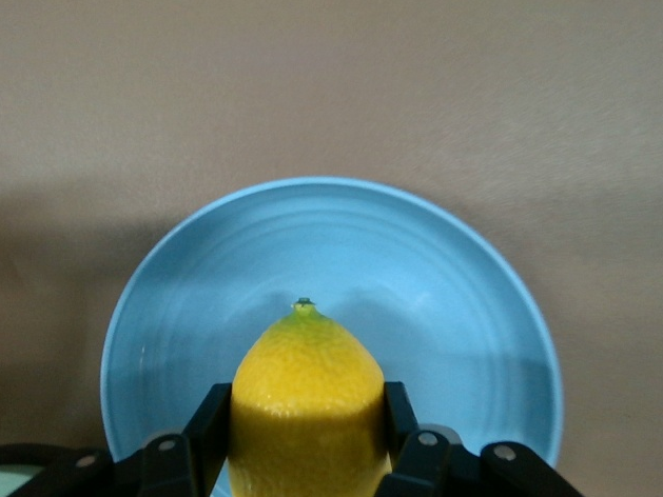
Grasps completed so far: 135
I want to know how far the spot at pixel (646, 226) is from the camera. 6.9 inches
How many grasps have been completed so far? So far, 135 grasps have been completed.
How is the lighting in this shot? It's fairly dim and uneven, with soft shadows in places.
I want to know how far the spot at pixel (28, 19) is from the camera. 7.7 inches
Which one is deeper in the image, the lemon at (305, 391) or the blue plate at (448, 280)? The blue plate
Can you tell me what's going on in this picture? A yellow lemon with a greenish tip sits between two black gripper fingers, with a round light-blue plate behind it on a brownish surface.
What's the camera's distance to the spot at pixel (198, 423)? 5.0 inches
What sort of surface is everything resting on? A plain brownish-tan surface
